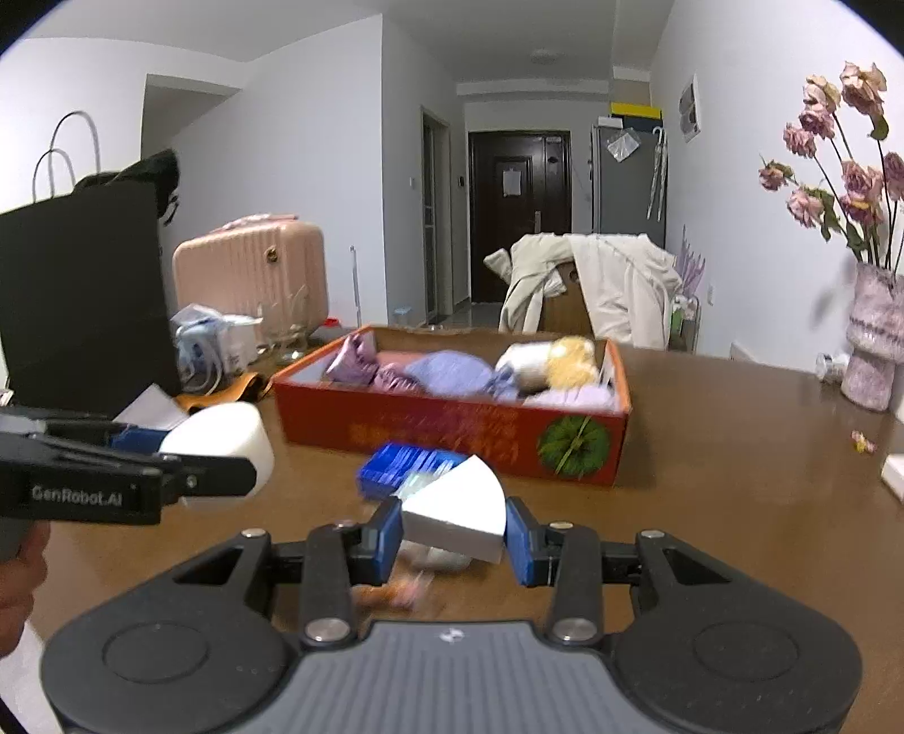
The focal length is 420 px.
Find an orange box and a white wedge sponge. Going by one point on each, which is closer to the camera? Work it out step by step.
Orange box: at (452, 424), depth ≈ 34.0 cm
White wedge sponge: at (461, 517), depth ≈ 14.1 cm
Depths: 14.1 < 34.0
Answer: white wedge sponge
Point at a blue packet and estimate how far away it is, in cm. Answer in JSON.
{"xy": [404, 463], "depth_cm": 32.5}
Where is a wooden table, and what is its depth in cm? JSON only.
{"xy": [735, 452], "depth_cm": 36.6}
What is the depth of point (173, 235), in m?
3.125
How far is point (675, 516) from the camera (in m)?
0.286
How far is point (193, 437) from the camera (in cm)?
17.3
